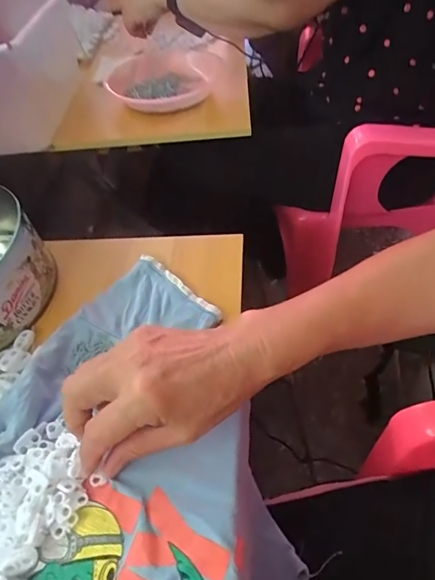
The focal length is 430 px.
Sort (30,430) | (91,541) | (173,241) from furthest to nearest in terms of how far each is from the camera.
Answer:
1. (173,241)
2. (30,430)
3. (91,541)

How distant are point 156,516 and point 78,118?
61.1cm

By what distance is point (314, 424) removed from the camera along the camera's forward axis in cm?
84.0

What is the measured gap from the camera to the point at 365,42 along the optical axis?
0.696 m

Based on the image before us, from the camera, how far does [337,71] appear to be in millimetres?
708

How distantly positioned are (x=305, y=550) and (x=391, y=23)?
2.433 feet

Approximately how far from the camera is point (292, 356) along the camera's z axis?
294 millimetres

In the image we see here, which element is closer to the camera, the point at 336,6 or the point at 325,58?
the point at 336,6

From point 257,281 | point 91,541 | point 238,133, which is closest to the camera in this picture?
point 91,541

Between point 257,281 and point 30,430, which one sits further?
point 257,281

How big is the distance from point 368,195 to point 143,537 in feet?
2.073

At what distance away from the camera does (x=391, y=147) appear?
616 millimetres

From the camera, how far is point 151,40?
0.862 meters

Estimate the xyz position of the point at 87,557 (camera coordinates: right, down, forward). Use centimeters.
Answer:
(-8.1, 16.8, 26.9)

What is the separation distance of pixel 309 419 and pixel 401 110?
1.920 feet

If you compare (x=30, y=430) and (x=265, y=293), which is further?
(x=265, y=293)

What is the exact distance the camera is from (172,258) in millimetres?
461

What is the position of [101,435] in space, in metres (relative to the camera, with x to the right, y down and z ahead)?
(-0.072, 0.090, 0.265)

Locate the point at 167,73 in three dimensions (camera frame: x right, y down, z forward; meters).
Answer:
(-0.088, -0.379, 0.751)

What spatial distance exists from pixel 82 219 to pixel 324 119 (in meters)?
0.621

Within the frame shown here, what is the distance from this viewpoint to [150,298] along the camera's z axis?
407mm

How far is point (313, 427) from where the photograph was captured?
0.838 m

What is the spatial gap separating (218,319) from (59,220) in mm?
784
